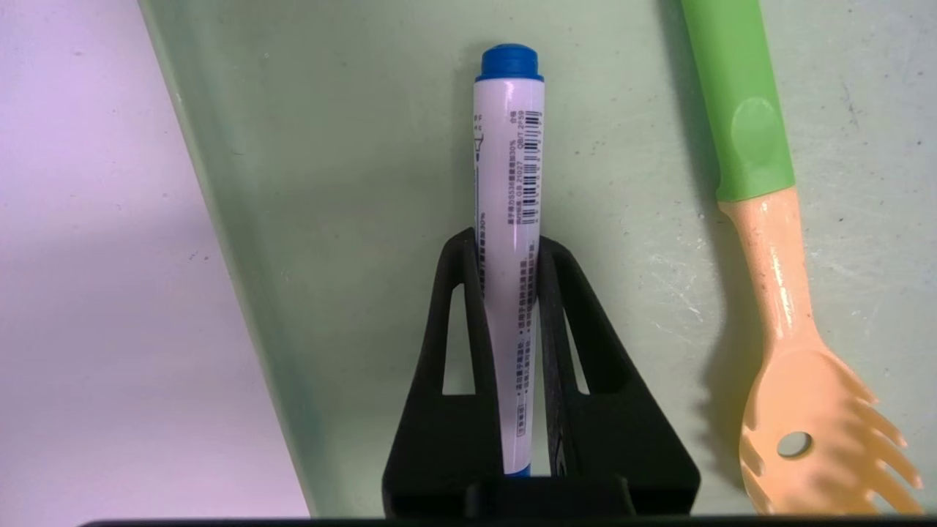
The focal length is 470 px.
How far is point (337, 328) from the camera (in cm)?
13.2
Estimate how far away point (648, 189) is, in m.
0.115
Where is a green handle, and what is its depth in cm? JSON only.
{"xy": [723, 20], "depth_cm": 9.4}
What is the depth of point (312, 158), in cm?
11.9
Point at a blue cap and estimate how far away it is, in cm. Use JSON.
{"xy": [509, 61], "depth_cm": 11.7}
